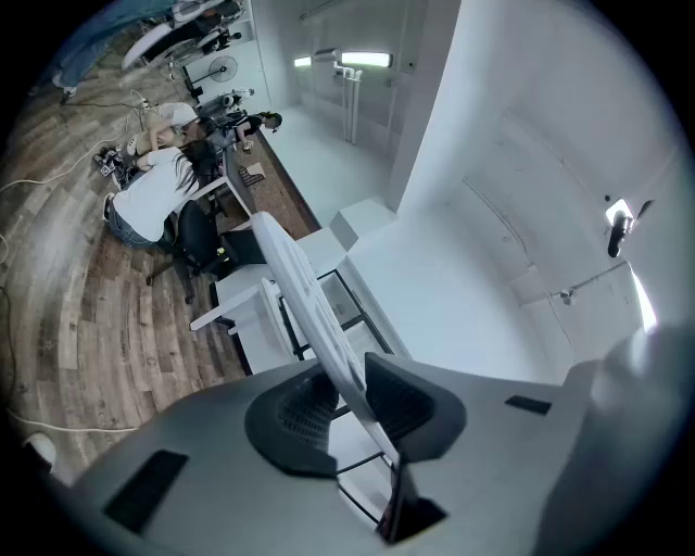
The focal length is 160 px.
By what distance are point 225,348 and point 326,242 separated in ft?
4.483

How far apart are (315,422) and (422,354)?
1.441 metres

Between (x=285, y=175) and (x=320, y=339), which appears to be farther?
(x=285, y=175)

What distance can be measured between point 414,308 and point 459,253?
0.865 m

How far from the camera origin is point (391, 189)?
1431 millimetres

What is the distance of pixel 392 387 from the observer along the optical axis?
0.253 feet

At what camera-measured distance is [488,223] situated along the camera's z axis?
1.502 meters

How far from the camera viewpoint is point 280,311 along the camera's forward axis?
39.20 inches

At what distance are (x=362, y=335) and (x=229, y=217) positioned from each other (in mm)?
2379

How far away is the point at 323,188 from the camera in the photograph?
2.054m

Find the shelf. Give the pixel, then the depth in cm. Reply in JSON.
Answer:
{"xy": [350, 323], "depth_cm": 85.7}

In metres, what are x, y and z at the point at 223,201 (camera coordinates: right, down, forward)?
(-1.977, -1.168, 2.096)

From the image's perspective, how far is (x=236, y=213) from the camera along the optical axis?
199.0 cm

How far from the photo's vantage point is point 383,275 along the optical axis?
1.476 metres

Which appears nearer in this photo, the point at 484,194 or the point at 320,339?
the point at 320,339

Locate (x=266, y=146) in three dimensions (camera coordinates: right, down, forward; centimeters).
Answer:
(-168.6, -267.3, 266.1)

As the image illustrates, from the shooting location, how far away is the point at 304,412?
0.072 metres

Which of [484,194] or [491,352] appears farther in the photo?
[484,194]
